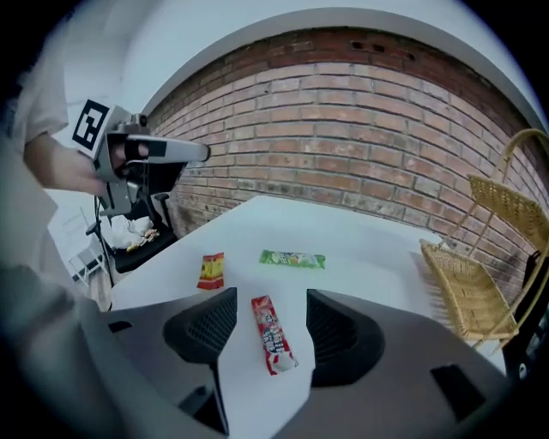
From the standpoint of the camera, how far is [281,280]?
0.201 m

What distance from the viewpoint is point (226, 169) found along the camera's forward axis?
24.23 inches

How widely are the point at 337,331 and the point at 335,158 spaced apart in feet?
1.605

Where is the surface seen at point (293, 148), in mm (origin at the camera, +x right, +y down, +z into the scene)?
(78, -295, 442)

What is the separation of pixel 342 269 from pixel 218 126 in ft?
2.491

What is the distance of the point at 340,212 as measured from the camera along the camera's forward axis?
0.443m

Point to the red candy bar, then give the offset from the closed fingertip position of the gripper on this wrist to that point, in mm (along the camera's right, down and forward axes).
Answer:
(274, 336), offset (9, 72, 17)

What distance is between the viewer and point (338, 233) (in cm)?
32.2

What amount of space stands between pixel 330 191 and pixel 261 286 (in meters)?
0.422

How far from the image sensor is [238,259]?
0.240 m

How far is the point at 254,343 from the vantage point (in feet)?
0.392

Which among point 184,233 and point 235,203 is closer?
point 235,203

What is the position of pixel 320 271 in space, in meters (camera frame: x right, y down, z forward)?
(0.084, 0.078, 0.217)

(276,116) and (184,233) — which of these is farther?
(184,233)

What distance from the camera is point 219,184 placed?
686 millimetres

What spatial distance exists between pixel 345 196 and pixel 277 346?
48.7cm

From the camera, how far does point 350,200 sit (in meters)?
0.438

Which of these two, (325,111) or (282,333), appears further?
(325,111)
